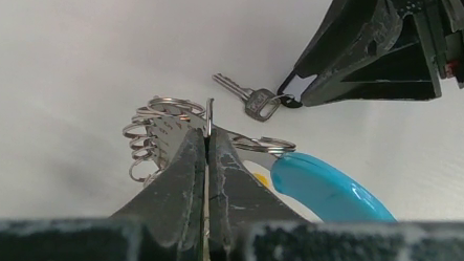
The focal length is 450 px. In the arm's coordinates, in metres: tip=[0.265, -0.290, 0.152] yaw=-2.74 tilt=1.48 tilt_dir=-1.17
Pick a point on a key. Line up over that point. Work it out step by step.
Key: pixel (261, 100)
Where the gripper would land: (211, 253)
Error right in the image ≈ 0.036 m
Error up in the image ≈ 0.105 m
Image right, in the arm's axes = (cos(yaw), sin(yaw)) = (cos(-2.74), sin(-2.74)) = (-0.920, -0.391)
Image up, in the arm's axes = (-sin(yaw), cos(yaw)) = (0.391, -0.920)
Move = error right × image right + error up × image up = 0.036 × (-0.920, -0.391) + 0.105 × (0.391, -0.920) = (0.008, -0.111) m
Target = tip + move = (0.265, -0.290) + (0.008, -0.111) = (0.273, -0.401) m
Length of the move = √(0.008² + (-0.111)²) = 0.111 m
Lined up to begin with (within 0.02 m)? 0.111 ≥ 0.02, so no
